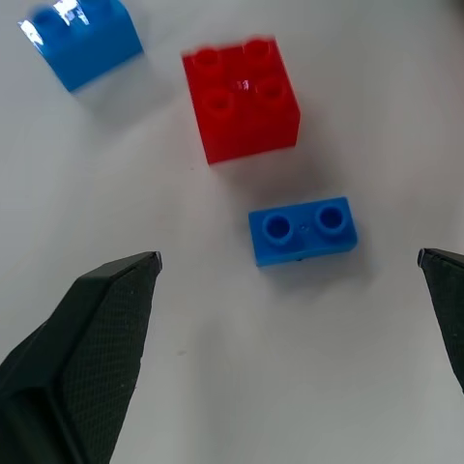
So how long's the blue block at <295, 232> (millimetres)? 34 millimetres
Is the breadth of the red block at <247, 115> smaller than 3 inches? yes
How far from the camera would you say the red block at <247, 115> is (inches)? 5.0 inches
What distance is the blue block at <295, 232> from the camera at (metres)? 0.128 metres
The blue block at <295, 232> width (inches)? 0.7 inches
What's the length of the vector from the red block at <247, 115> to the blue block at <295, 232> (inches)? 1.7 inches
